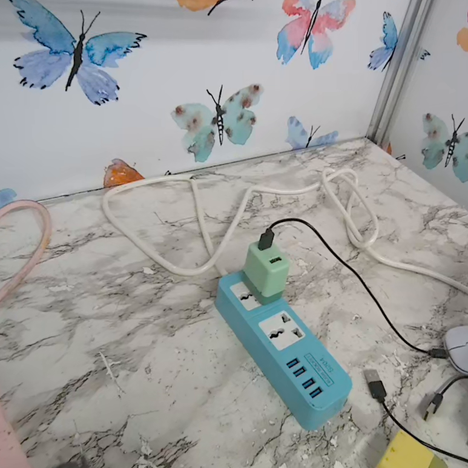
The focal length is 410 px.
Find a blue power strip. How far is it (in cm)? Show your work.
Pixel: (309, 379)
Edges: (234, 274), (334, 414)
Size in pixels = √((334 - 234)² + (414 - 274)²) = 172 px
Real size ≈ 15.8 cm
Distance = focal length × real size / size in pixels = 410 × 15.8 / 172 = 37.7 cm
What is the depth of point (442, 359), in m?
0.442
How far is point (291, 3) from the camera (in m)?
0.572
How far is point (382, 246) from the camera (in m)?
0.564
